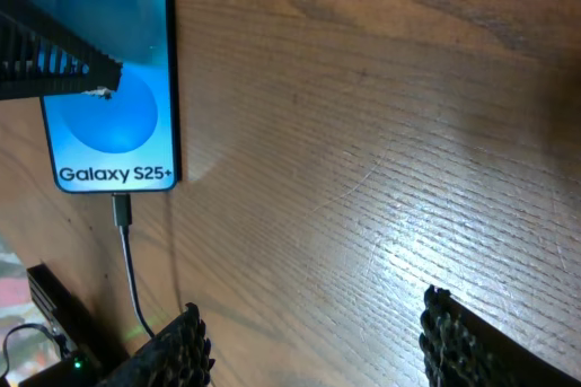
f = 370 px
Q: What left-right and up-down translation of the end effector aligns it with the phone, leaving depth alone?
A: 120 mm to the left and 12 mm up should do it.
Q: Along the approach vector, what's the offset from the TCP to the phone?
A: 154 mm from the fingertips.
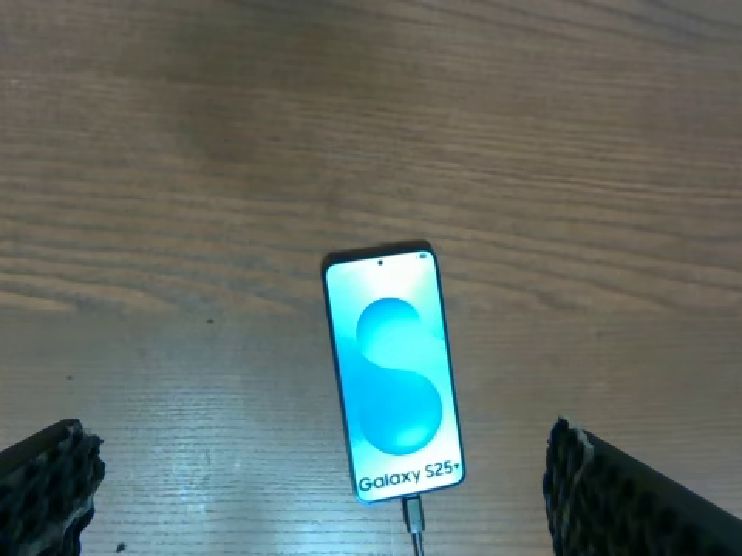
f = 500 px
Q: Along the approach vector, what's the offset from the TCP to the phone?
A: 198 mm from the fingertips.
